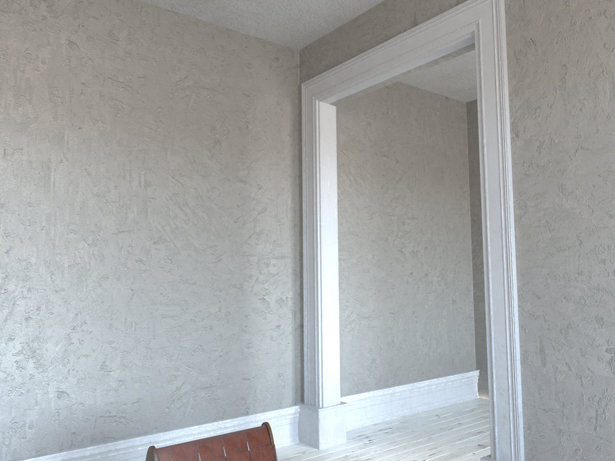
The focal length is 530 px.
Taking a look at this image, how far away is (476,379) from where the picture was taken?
5798 mm

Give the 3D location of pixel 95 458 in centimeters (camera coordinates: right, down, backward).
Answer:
(-147, 143, -334)

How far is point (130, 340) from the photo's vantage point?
11.7 feet

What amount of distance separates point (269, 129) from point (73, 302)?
6.54 ft

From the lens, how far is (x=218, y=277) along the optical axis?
4.00 meters

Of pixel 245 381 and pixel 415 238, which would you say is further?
pixel 415 238

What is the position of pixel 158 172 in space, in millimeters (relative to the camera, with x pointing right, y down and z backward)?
(-1221, -411, -3770)

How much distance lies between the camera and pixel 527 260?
2.85 metres

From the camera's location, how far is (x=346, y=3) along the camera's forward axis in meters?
3.86

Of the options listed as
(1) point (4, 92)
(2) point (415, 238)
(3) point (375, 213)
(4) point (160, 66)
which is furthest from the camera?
(2) point (415, 238)

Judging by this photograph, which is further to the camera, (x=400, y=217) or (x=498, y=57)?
(x=400, y=217)

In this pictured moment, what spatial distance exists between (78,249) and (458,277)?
3849mm

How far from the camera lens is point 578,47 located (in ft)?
8.82

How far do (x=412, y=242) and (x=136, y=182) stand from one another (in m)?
2.79

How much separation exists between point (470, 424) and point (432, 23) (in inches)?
133

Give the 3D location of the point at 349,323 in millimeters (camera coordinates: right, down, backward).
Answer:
(168, 831, -4765)

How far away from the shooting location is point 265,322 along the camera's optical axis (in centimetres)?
422

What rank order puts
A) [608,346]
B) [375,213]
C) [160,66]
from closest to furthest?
[608,346] → [160,66] → [375,213]

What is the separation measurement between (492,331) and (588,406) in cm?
60

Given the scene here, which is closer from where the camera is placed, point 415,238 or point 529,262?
point 529,262

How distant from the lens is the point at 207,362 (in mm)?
3891

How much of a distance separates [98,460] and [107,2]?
3.03 m

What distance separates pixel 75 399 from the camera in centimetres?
333
